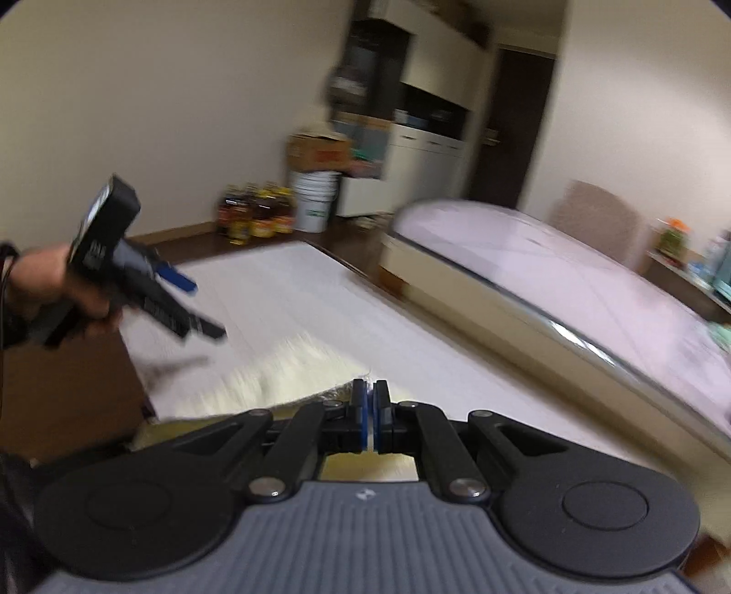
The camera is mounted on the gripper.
how far away is point (x=632, y=174) from the camera in this shot
Options: 1.241 m | 0.490 m | 0.308 m | 0.780 m
1.241 m
Under 0.78 m from the camera, point (x=472, y=238)?
Options: No | Yes
Yes
is point (x=421, y=301) more distant from the lens than point (x=535, y=85)
Options: No | Yes
No
How far does point (x=169, y=380) lie from the point of view of this shot?
Options: 0.594 m | 0.292 m | 0.143 m
0.292 m
